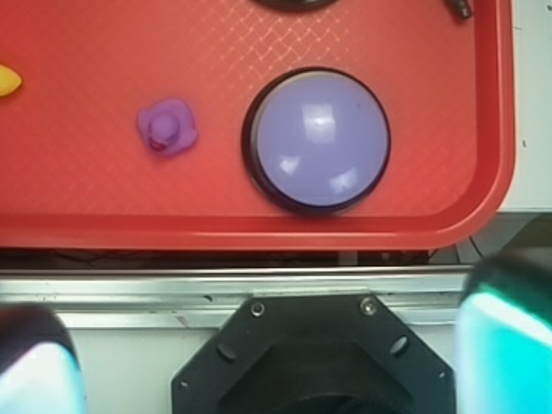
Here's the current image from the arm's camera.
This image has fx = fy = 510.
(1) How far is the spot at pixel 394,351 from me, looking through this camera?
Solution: 0.289 m
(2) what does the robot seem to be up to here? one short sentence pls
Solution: It looks like the gripper is open above a tray of small objects, probably about to press or pick one of them.
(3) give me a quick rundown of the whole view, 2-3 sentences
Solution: A red tray with a textured base holds a round blue-purple button with a black rim and a small purple toy. A yellow object is cut off at the left edge, and dark items are partly visible along the top. Below the tray are a metal rail and a black mount, with glowing teal-white gripper tips in the lower corners.
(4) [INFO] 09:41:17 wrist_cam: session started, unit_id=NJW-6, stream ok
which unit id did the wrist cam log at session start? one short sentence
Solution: The logged unit id is NJW-6.
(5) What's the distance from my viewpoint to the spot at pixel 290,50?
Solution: 0.299 m
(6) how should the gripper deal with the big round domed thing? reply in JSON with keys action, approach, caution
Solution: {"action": "press rather than grasp", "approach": "come straight down on the centre of the dome with fingers closed", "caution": "use light force and stop on contact so it doesn't slide"}
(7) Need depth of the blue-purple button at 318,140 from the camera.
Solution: 0.273 m
